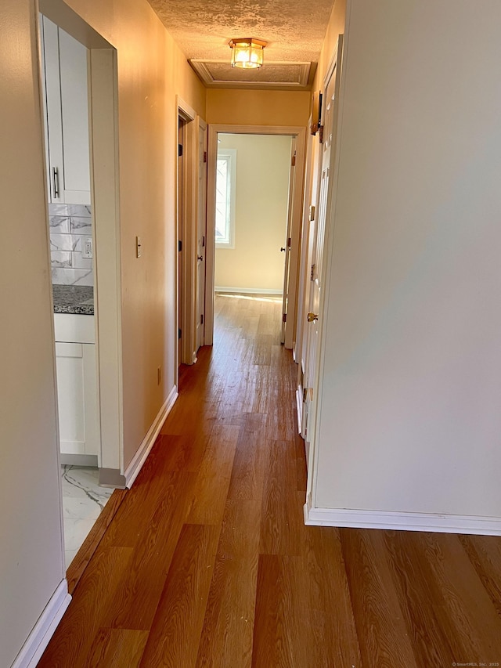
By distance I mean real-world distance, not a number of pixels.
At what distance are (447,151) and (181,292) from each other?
288cm

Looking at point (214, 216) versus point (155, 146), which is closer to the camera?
point (155, 146)

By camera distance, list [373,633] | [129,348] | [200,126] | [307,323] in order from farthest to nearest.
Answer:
[200,126], [307,323], [129,348], [373,633]

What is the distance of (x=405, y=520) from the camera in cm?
236

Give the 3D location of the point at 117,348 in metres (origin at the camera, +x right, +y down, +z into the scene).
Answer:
(-0.63, 0.07, 2.46)

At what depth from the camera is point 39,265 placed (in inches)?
61.3

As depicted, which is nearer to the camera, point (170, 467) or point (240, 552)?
point (240, 552)

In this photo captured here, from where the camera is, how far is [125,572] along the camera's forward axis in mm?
2025

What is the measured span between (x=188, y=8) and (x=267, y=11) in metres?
0.41

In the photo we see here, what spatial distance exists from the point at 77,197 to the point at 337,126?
53.2 inches

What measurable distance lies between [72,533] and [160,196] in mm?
1932

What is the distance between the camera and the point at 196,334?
4.79m

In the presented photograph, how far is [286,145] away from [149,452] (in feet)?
19.4

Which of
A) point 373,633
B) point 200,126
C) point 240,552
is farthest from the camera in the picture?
point 200,126

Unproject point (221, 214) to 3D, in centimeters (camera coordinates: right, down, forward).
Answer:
(-46, -187, 809)

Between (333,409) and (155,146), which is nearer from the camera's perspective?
(333,409)

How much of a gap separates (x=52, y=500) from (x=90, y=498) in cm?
85

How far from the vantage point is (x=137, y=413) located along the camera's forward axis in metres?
2.80

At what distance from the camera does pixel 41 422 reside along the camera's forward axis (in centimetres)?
162

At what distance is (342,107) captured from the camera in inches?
78.5

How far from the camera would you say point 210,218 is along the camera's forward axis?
4.91 m

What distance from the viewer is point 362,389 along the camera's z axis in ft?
7.37

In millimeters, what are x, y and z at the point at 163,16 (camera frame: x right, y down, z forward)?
(-469, -1723, 2812)
